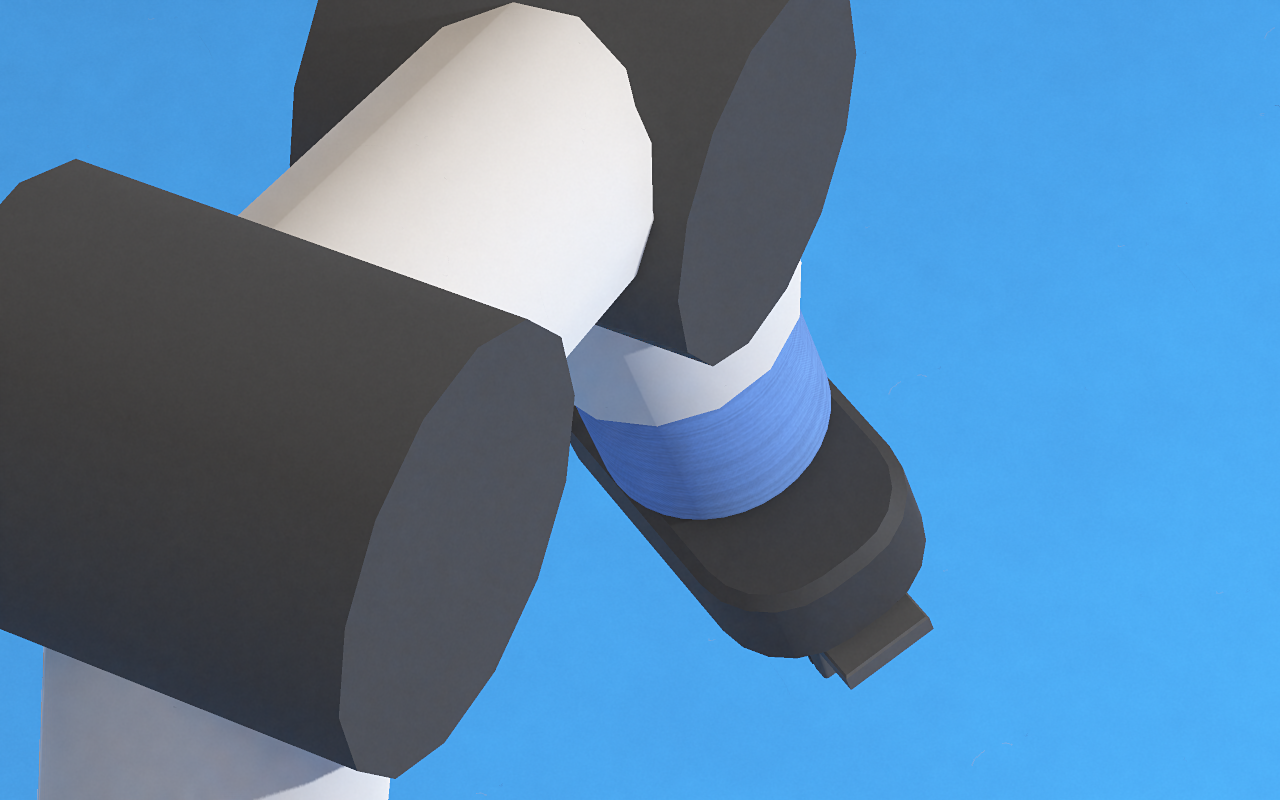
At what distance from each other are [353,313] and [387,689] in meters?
0.058

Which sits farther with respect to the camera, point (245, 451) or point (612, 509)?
point (612, 509)

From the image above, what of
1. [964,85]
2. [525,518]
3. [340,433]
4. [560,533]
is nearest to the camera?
[340,433]

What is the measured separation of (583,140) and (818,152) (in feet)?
0.284

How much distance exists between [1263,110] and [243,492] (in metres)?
0.896

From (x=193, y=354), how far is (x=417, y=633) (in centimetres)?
5.6

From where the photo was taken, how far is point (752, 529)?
942mm

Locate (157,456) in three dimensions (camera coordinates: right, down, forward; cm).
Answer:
(-7.2, 0.8, 67.8)

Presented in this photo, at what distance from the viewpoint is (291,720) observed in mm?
688

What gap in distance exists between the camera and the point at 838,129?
34.44 inches

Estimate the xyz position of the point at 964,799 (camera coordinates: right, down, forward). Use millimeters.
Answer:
(94, 116, 1308)

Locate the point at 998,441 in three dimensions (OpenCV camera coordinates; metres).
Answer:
(0.112, 0.013, 1.411)

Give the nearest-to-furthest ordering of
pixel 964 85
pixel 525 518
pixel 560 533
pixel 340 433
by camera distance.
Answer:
pixel 340 433 → pixel 525 518 → pixel 560 533 → pixel 964 85

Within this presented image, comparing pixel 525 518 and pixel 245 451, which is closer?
pixel 245 451

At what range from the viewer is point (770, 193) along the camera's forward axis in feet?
2.790

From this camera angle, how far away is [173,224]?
703mm

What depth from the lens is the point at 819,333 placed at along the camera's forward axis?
1446mm

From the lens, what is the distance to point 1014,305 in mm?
1454

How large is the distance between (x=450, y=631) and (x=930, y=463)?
706mm

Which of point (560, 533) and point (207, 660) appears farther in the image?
point (560, 533)

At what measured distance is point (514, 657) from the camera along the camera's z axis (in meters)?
1.349

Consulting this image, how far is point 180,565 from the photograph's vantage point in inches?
26.69

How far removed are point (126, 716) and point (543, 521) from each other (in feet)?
0.245
